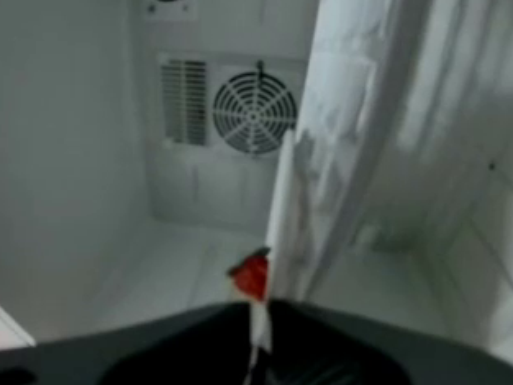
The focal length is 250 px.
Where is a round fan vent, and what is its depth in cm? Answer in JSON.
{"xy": [256, 107], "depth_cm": 21.8}
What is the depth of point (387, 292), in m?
0.27
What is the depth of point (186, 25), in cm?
19.2
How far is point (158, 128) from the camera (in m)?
0.25
